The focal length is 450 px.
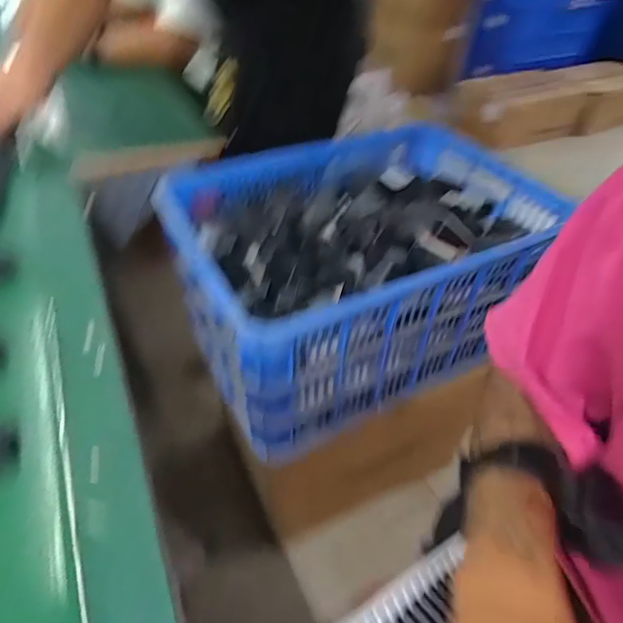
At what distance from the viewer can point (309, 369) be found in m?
0.607

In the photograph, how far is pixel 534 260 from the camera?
692 mm

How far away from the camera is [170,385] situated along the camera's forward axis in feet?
3.854

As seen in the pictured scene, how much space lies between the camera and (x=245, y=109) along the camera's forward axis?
155.1 centimetres

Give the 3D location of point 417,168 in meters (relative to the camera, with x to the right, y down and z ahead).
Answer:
(0.211, -0.283, 0.893)

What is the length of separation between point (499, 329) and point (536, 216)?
1.604 feet

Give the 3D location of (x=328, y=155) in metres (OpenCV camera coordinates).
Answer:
(0.032, -0.294, 0.852)

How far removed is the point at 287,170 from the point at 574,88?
201.7 centimetres

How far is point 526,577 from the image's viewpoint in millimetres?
217

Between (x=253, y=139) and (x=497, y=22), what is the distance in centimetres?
149.5

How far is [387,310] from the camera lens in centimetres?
62.7

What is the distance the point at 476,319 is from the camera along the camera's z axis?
76.0cm

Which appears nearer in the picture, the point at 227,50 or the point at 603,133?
the point at 227,50

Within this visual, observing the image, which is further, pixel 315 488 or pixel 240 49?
pixel 240 49

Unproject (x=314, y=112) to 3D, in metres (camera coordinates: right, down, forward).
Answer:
(0.010, -0.695, 1.577)

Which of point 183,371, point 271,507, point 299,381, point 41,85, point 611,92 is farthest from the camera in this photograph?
point 611,92

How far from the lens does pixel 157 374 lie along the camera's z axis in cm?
114.8

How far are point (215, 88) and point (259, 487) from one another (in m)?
0.840

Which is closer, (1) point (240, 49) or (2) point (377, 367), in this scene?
(2) point (377, 367)

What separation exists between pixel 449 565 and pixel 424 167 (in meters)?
0.732

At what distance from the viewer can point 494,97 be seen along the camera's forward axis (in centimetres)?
216.2

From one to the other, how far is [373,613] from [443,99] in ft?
7.862

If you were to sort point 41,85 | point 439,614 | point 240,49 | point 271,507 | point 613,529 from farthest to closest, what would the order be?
point 240,49, point 271,507, point 41,85, point 439,614, point 613,529
